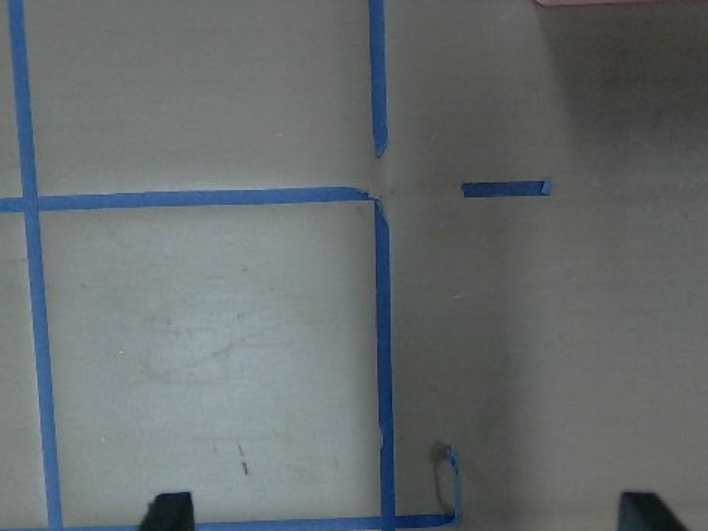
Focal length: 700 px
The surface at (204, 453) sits 20.4 in from the camera.
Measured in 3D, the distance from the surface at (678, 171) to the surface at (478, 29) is 6.7 in.
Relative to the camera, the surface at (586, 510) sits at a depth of 20.8 in.
